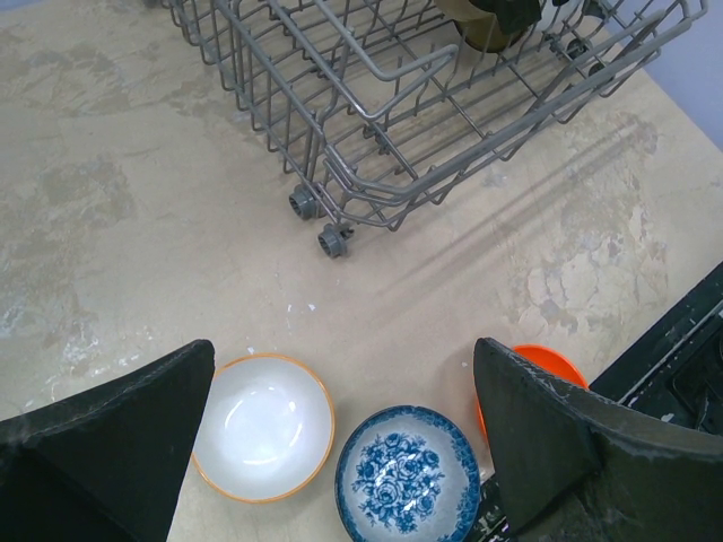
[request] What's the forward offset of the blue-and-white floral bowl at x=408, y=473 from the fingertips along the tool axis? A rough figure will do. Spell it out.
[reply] five centimetres
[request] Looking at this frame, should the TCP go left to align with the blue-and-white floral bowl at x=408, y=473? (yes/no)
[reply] no
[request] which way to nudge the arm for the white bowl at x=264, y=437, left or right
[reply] left
